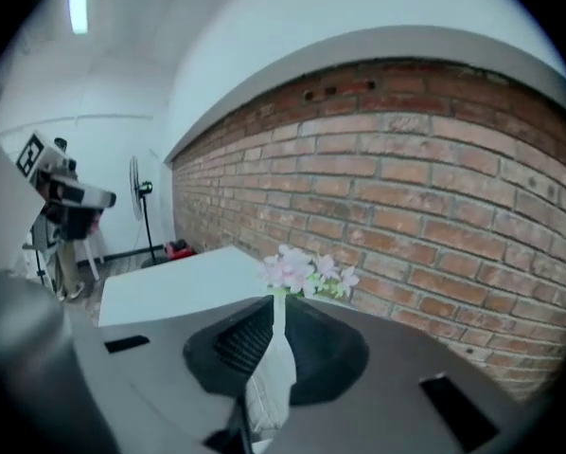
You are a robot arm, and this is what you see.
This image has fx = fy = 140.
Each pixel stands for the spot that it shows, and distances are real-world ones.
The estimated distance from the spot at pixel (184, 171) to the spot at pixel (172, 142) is 348 mm.
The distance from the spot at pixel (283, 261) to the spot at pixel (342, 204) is 217 mm.
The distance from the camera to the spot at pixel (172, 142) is 991 mm.
